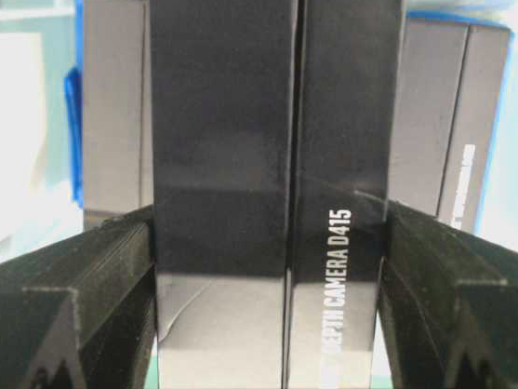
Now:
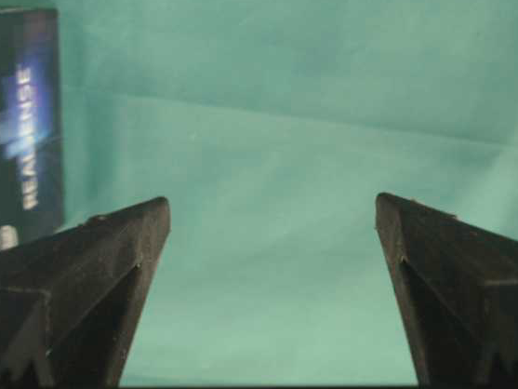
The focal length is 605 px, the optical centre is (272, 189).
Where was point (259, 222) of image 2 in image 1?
out of view
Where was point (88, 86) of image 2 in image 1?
hidden
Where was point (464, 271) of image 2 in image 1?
on the gripper
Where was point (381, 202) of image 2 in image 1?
on the gripper
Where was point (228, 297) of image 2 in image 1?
out of view
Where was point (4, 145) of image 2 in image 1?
out of view
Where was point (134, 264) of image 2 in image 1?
on the gripper
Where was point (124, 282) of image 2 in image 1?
on the gripper
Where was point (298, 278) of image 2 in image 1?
out of view
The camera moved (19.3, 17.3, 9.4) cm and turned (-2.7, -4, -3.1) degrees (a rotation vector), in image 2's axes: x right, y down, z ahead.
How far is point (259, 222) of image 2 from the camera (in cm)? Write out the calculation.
In image 1: out of view, so can't triangulate
Depth ≈ 39.5 cm
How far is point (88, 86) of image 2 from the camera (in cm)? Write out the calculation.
In image 1: hidden, so can't triangulate
Depth ≈ 37.8 cm
